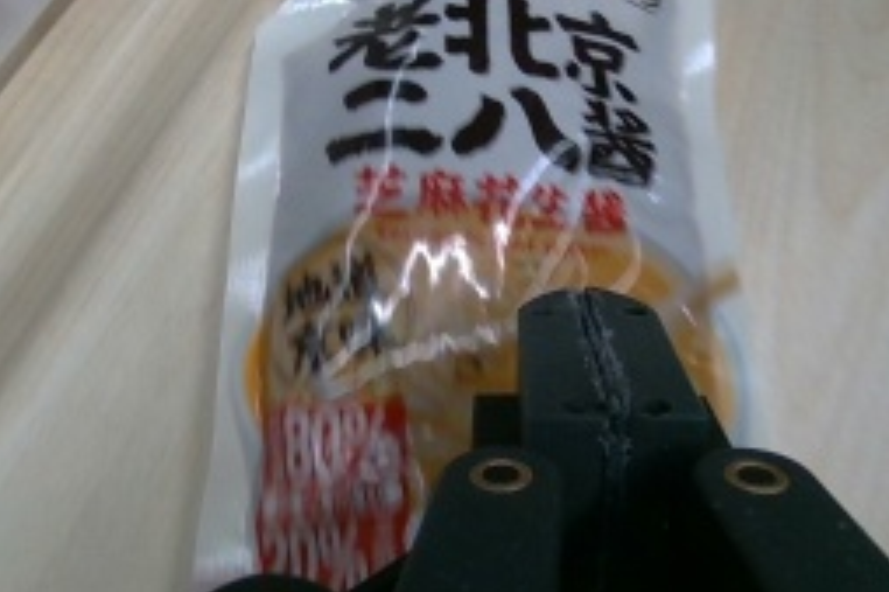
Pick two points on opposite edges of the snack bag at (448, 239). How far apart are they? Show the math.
Physical span ≈ 9.0 cm
Edges: (232, 239), (726, 239)
Span in the image = 726 - 232 = 494 px
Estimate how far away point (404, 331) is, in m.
0.109
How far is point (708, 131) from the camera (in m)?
0.153
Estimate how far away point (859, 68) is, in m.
0.170
